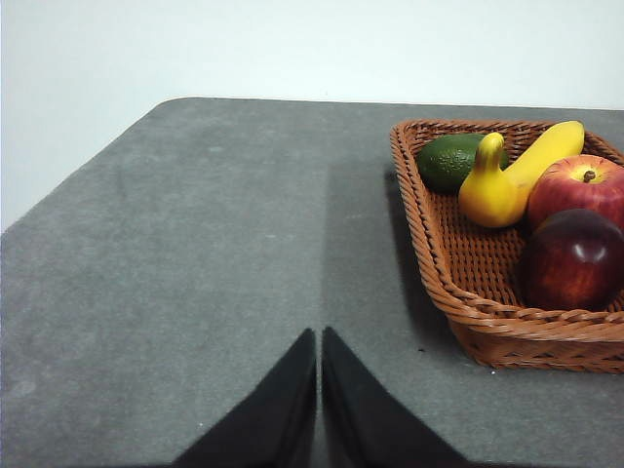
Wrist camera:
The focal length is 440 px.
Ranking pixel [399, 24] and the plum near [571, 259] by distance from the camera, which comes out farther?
pixel [399, 24]
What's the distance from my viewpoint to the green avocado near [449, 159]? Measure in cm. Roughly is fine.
40 centimeters
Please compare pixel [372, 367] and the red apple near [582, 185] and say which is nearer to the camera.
pixel [372, 367]
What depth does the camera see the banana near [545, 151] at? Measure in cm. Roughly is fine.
38 centimeters
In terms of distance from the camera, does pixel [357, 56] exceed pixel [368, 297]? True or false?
true
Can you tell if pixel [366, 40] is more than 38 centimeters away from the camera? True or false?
true
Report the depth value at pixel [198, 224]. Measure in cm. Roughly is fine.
39 centimeters
